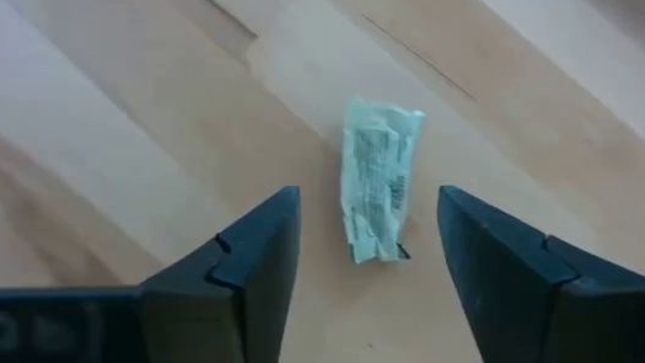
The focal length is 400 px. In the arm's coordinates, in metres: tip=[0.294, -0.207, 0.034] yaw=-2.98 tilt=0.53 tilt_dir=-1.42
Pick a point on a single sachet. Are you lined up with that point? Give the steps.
Single sachet: pixel (380, 177)
Going straight down, the gripper lands at: (369, 208)
Error right in the image ≈ 0.004 m
Error up in the image ≈ 0.012 m
Image right, in the arm's axes = (cos(yaw), sin(yaw)) = (cos(-2.98), sin(-2.98)) = (-0.987, -0.161)
Image up, in the arm's axes = (-sin(yaw), cos(yaw)) = (0.161, -0.987)
Move = error right × image right + error up × image up = 0.004 × (-0.987, -0.161) + 0.012 × (0.161, -0.987) = (-0.002, -0.012) m
Goal = tip + move = (0.294, -0.207) + (-0.002, -0.012) = (0.292, -0.219) m
Length of the move = √((-0.002)² + (-0.012)²) = 0.012 m
Lined up (within 0.02 m)? 0.012 < 0.02, so yes
